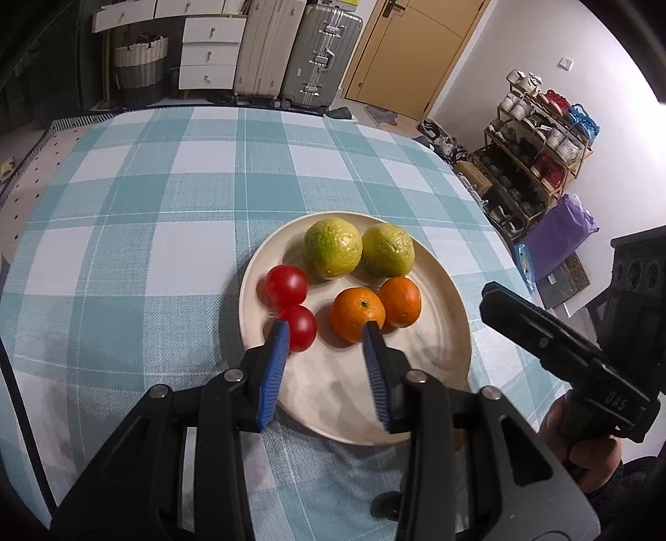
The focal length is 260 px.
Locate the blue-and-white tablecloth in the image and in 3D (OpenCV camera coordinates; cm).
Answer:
(167, 208), at (-15.4, -5.0, 21.0)

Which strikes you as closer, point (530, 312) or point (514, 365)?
point (530, 312)

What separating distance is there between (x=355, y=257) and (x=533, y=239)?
1.489m

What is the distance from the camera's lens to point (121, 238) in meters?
0.176

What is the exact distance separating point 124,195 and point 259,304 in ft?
0.629

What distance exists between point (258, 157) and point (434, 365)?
30.0cm

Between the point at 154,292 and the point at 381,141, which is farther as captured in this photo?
the point at 381,141

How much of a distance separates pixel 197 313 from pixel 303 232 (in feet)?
0.358

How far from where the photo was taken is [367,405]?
0.535 feet

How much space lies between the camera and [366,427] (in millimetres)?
146

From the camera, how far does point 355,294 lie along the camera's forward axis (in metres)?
0.178

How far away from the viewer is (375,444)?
4.91 inches

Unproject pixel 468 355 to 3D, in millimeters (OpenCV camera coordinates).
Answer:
(121, 81, 184)

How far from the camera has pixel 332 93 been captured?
1363mm

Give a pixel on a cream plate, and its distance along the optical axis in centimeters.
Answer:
(333, 395), 16.1 centimeters

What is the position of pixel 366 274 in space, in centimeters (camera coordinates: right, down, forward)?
(3.6, 1.2, 23.0)

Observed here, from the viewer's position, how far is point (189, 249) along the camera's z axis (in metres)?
0.195

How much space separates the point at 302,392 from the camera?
15.4cm

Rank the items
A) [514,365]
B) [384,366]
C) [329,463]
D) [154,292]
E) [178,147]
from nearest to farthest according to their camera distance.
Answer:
[384,366]
[329,463]
[154,292]
[514,365]
[178,147]
